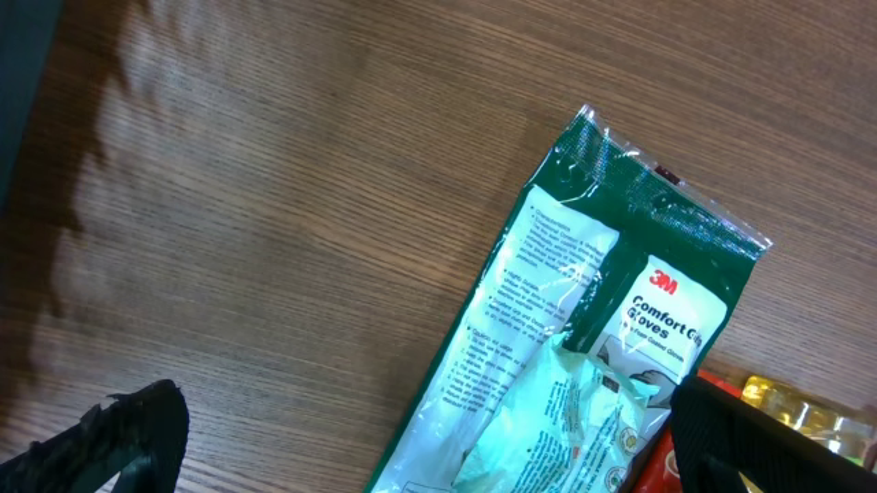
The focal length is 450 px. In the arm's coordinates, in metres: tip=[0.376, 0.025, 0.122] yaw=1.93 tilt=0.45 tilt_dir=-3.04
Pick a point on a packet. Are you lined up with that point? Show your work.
Packet: at (613, 234)
Where the gripper would land: (405, 306)
Offset right in the picture ≈ 0.106 m
Offset up in the picture ≈ 0.038 m
Picture right, in the arm's axes = (cos(yaw), sin(yaw)) = (cos(1.93), sin(1.93)) = (-0.352, 0.936)
Picture up, in the arm's axes = (-sin(yaw), cos(yaw)) = (-0.936, -0.352)
Move = offset right × picture right + offset up × picture up = 0.106 × (-0.352, 0.936) + 0.038 × (-0.936, -0.352) = (-0.073, 0.086) m
New position = tip + move = (0.376, 0.025) + (-0.073, 0.086) = (0.303, 0.111) m
Distance to move = √((-0.073)² + 0.086²) = 0.113 m
Lined up (within 0.02 m)? 0.113 ≥ 0.02, so no
